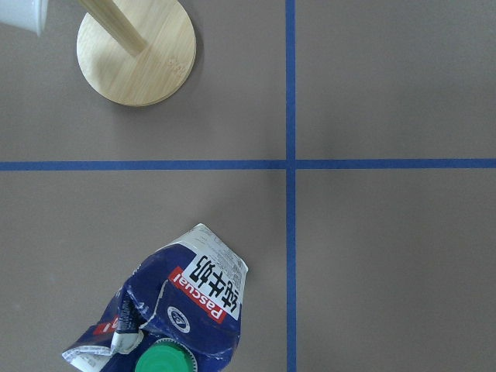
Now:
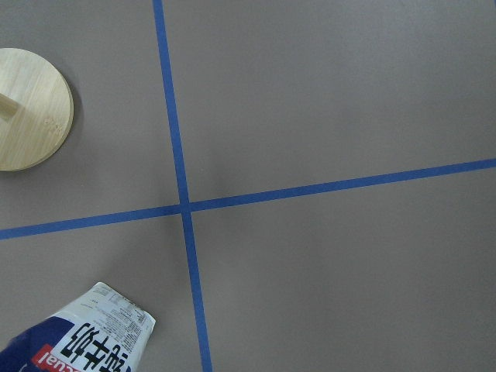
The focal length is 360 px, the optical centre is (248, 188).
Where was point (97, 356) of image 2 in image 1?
[218, 286]
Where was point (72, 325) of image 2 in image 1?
[194, 254]
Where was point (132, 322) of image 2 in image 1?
[234, 265]
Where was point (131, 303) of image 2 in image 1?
[228, 248]
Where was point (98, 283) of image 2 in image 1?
[200, 224]
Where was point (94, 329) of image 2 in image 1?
[211, 262]
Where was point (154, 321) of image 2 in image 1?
[247, 269]
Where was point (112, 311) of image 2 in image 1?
[219, 251]
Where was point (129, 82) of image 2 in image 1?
[251, 31]
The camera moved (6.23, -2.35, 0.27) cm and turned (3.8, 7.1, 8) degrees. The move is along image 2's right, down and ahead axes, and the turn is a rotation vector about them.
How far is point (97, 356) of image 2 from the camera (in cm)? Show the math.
Same point in image 1: (218, 286)
Lens distortion: small
Without the rotation = (218, 286) rotated by (-3.8, -7.1, -8) degrees = (188, 320)
Shift in x = 188 − 97 = 91 px
Pixels from centre = 188 − 248 = -60 px
Depth = (focal length × move right − pixels from centre × move ahead) / shift = (360 × 6.23 − (-60) × 0.27) / 91 = (2242.8 − (-16.2)) / 91 = 2259 / 91 = 24.8 cm
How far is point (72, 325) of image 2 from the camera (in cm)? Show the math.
Same point in image 1: (194, 254)
Lens distortion: small
Without the rotation = (194, 254) rotated by (-3.8, -7.1, -8) degrees = (158, 291)
Shift in x = 158 − 72 = 86 px
Pixels from centre = 158 − 248 = -90 px
Depth = (focal length × move right − pixels from centre × move ahead) / shift = (360 × 6.23 − (-90) × 0.27) / 86 = (2242.8 − (-24.3)) / 86 = 2267.1 / 86 = 26.4 cm
